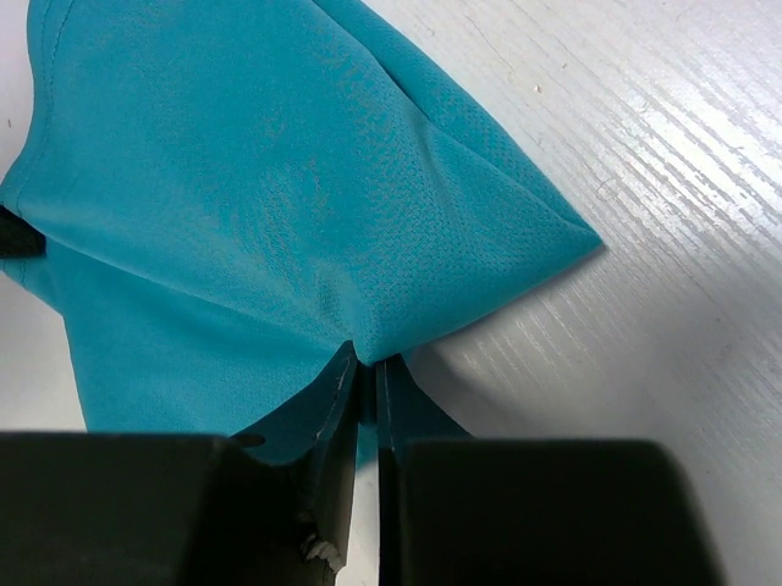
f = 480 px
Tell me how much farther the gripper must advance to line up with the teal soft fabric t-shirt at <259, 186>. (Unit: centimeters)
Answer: 5.3 centimeters or so.
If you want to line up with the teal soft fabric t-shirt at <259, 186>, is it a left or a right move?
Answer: I'd say left.
